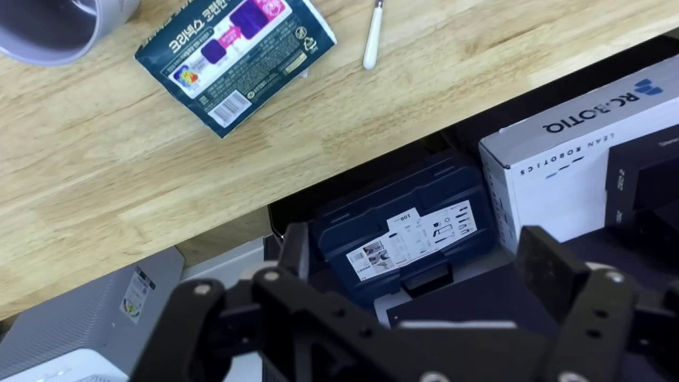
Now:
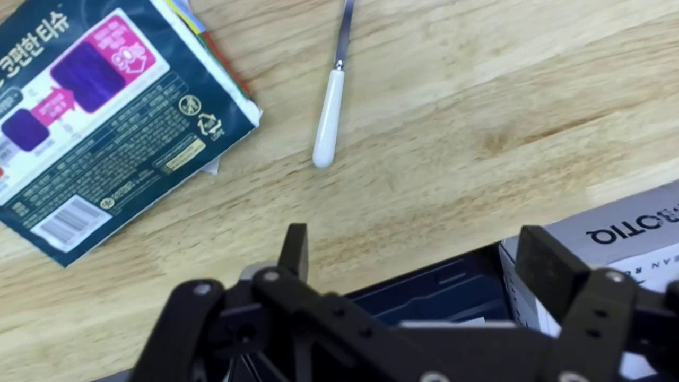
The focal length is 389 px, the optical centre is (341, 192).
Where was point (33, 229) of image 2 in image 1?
[209, 113]
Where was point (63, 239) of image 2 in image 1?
[225, 119]
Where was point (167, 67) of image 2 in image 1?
[291, 10]
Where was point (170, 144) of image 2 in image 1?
[288, 56]
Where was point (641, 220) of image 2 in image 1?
[582, 114]
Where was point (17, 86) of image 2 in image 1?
[211, 26]
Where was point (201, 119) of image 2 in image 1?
[305, 40]
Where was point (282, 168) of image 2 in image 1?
[344, 72]
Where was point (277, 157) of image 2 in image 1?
[341, 65]
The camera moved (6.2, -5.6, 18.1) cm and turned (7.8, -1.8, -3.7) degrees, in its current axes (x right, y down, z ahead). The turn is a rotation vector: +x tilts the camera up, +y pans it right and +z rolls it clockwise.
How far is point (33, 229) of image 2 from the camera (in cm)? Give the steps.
Match in image 1: (209, 113)
Lens distortion: small
Corrected for the turn = (209, 113) rotated by (-7.8, 1.8, 3.7) degrees = (228, 160)
Shift in x = 228 - 33 = 195 px
Pixels from centre = 228 - 341 = -113 px
Depth = (focal length * move right - pixels from centre * move ahead) / shift = (389 * 6.2 - (-113) * 18.1) / 195 = (2411.8 - (-2045.3)) / 195 = 4457.1 / 195 = 22.9 cm
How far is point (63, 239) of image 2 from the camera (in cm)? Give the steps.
Match in image 1: (225, 119)
Lens distortion: small
Corrected for the turn = (225, 119) rotated by (-7.8, 1.8, 3.7) degrees = (243, 166)
Shift in x = 243 - 63 = 180 px
Pixels from centre = 243 - 341 = -98 px
Depth = (focal length * move right - pixels from centre * move ahead) / shift = (389 * 6.2 - (-98) * 18.1) / 180 = (2411.8 - (-1773.8)) / 180 = 4185.6 / 180 = 23.3 cm
